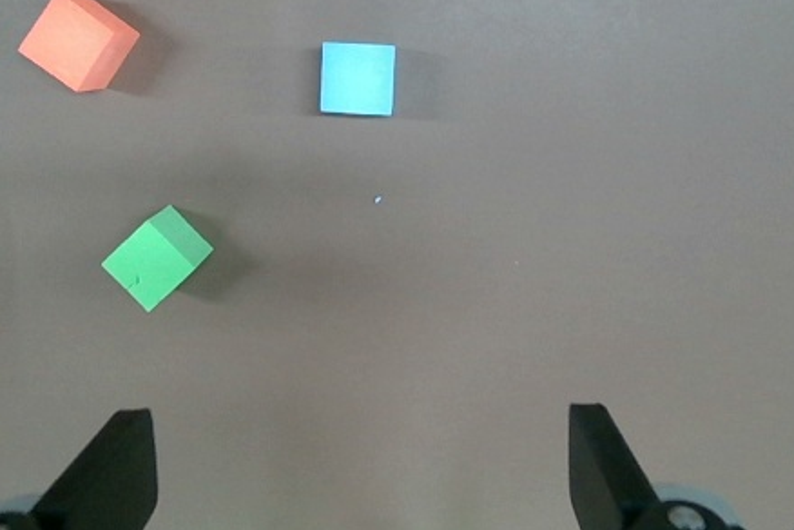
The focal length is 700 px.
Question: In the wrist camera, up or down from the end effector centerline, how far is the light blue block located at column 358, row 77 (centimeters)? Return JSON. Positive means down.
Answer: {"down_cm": -8.1}

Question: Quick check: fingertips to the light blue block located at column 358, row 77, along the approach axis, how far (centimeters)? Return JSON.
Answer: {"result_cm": 43.9}

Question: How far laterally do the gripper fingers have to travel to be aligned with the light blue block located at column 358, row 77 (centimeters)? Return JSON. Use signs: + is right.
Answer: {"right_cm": -2.7}

